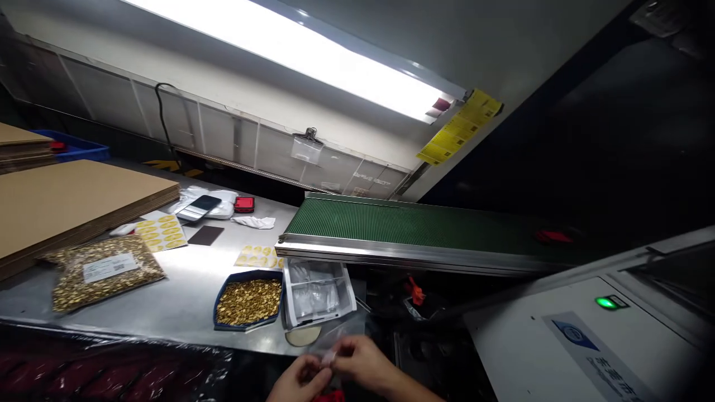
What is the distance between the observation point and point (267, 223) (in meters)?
0.788

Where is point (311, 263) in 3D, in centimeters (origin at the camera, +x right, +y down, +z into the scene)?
(-16.6, 31.8, 66.3)

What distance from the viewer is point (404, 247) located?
560mm

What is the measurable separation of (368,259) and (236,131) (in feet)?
2.725

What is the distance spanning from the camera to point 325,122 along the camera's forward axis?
0.656m

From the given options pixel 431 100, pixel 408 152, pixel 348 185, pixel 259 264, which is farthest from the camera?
pixel 348 185

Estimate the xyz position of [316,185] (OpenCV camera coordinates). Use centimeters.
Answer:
(-18.6, -10.2, 85.7)

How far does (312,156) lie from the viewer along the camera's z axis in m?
0.734

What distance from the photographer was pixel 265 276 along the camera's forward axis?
55.4cm

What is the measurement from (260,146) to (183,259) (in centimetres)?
60.8

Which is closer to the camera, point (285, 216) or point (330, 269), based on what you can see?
point (330, 269)

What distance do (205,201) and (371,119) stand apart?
828 mm

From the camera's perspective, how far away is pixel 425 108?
0.509 m

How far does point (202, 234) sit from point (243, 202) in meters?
0.229

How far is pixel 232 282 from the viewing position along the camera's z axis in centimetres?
52.8

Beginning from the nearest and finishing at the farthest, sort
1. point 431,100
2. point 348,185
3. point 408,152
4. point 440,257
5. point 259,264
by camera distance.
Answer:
point 431,100 → point 440,257 → point 259,264 → point 408,152 → point 348,185

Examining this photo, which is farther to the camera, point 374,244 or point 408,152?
point 408,152

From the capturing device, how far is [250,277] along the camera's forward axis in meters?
0.532

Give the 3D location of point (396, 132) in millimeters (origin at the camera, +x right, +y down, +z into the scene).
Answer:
(164, -356, 678)

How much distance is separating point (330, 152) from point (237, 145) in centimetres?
40.4

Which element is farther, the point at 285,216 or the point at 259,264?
the point at 285,216

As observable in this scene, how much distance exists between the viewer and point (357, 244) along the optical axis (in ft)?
1.813

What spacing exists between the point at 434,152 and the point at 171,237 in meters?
0.979
